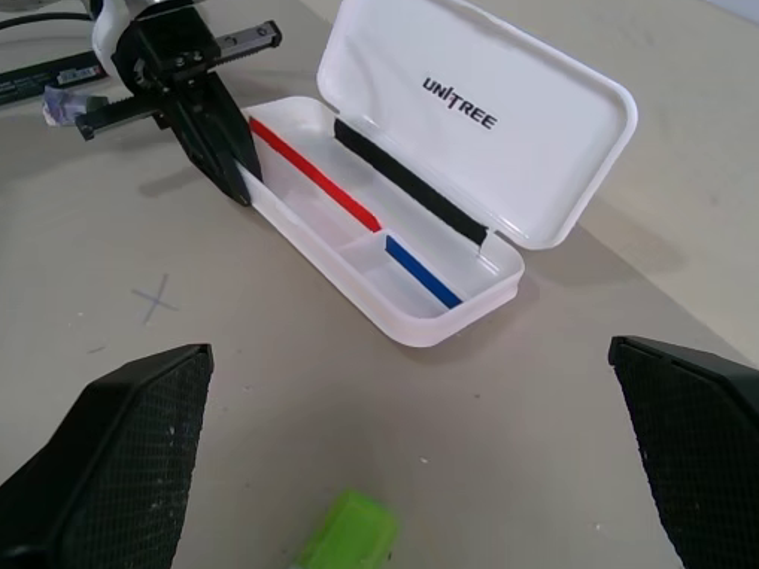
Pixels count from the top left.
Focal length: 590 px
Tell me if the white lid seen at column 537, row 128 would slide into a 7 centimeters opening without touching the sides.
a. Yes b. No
b
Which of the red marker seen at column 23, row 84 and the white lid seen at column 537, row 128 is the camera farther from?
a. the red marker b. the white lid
a
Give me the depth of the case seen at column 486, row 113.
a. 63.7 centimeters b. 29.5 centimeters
b
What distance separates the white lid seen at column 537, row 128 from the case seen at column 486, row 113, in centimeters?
3.0 centimeters.
